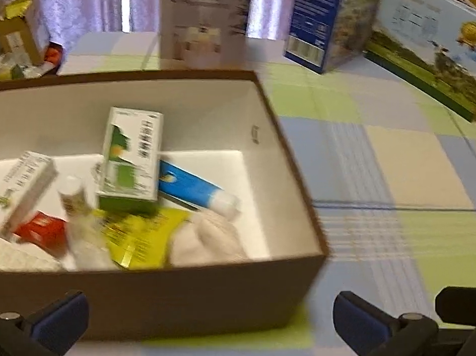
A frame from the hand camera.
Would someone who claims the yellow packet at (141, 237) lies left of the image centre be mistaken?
no
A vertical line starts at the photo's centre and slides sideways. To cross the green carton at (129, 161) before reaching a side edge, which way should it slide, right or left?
left
